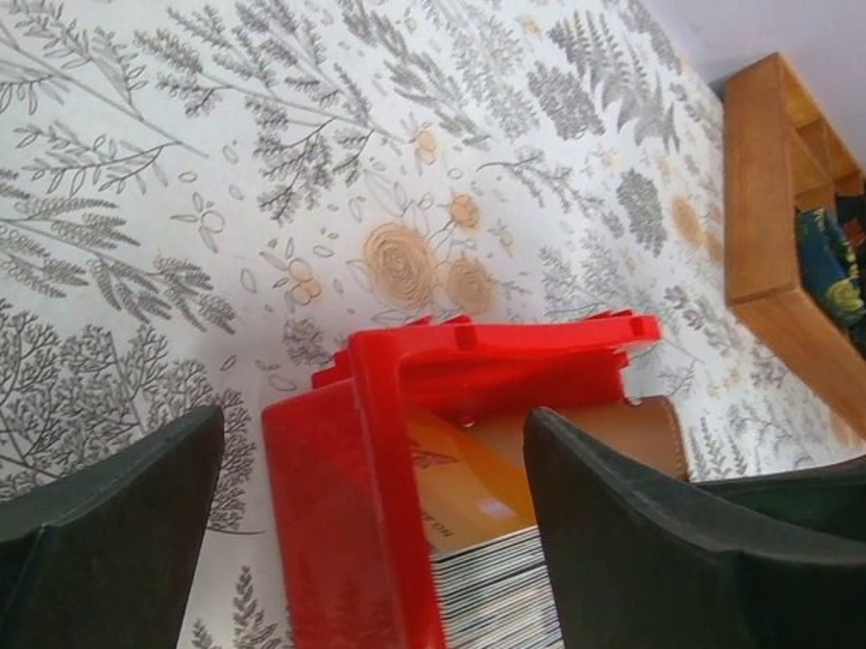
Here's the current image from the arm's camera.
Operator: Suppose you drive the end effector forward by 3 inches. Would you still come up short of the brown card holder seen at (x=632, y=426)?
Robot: no
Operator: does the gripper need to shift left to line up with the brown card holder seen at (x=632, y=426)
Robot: no
